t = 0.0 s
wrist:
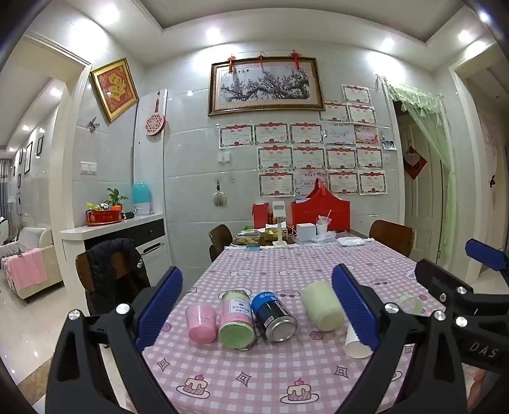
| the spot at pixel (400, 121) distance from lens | 1.88 m |
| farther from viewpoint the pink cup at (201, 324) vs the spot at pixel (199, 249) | The spot at pixel (199, 249) |
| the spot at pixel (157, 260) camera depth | 1.43 m |
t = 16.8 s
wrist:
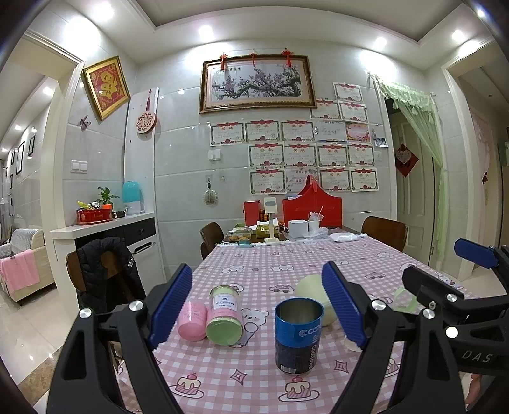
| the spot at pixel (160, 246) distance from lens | 1.58 m |
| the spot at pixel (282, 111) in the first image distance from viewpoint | 1.43 m |
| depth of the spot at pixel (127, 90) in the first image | 1.28 m |
